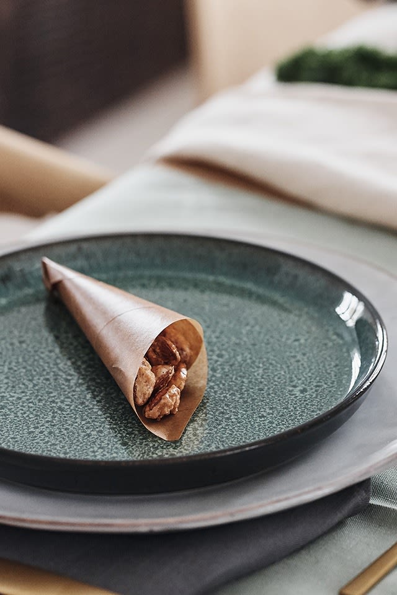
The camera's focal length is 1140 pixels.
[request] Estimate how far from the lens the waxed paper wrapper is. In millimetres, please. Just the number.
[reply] 626
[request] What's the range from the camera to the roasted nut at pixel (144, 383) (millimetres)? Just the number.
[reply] 592
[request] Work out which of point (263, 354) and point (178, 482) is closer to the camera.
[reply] point (178, 482)
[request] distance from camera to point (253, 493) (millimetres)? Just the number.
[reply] 530
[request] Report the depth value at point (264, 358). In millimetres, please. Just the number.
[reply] 646
